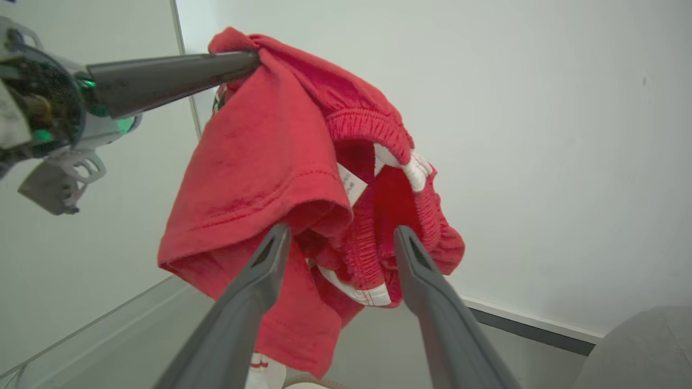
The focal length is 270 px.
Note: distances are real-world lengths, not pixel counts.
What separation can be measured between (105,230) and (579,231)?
1.054m

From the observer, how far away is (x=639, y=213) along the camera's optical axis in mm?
464

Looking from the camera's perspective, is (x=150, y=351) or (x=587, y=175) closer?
(x=587, y=175)

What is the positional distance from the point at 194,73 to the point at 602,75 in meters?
0.604

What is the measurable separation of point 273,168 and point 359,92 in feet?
0.197

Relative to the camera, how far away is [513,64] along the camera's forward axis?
1.564 ft

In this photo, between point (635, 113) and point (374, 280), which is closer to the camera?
point (374, 280)

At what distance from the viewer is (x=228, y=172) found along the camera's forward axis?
14.0 cm

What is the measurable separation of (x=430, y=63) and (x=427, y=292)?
59.8 centimetres

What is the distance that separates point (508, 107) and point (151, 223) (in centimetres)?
89.5

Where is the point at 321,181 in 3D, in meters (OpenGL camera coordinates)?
(-0.010, 0.015, -0.118)

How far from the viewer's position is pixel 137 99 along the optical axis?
12.3 centimetres

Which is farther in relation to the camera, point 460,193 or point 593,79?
point 460,193

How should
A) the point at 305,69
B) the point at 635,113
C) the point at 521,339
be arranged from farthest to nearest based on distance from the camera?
the point at 521,339, the point at 635,113, the point at 305,69

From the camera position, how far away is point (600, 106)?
43.7cm

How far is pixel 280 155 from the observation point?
5.18 inches

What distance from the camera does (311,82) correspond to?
0.146 m

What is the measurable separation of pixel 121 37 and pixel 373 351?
3.253 ft

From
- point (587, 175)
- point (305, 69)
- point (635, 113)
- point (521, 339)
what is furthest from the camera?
point (521, 339)

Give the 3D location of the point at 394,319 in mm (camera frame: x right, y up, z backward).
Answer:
(135, -283, -728)

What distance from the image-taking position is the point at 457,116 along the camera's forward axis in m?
0.560

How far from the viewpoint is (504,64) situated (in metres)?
0.484

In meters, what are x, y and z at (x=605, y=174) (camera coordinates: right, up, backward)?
(0.478, 0.077, -0.469)
